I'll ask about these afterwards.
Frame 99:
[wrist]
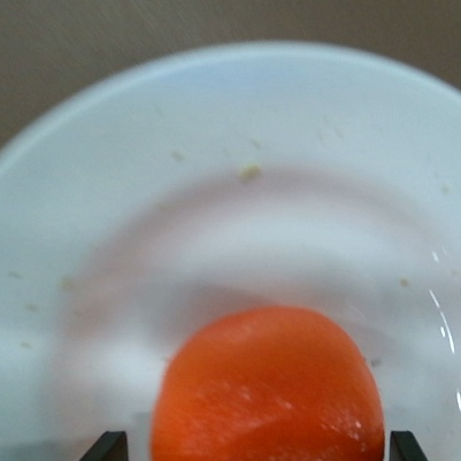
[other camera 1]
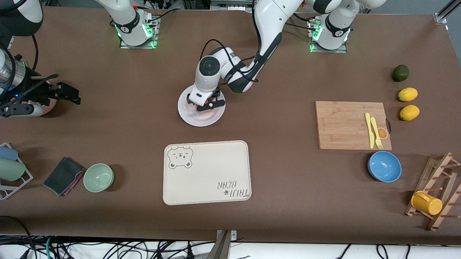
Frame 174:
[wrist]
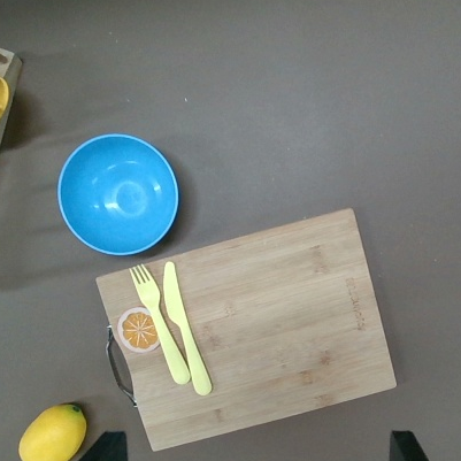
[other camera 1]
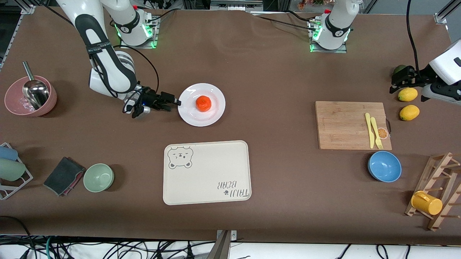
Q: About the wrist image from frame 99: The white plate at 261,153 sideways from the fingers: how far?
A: 0.2 centimeters to the right
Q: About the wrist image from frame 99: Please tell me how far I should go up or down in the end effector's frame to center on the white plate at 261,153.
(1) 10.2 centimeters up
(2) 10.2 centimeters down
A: 1
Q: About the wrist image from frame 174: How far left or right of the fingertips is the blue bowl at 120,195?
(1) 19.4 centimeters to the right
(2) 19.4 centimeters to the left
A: 2
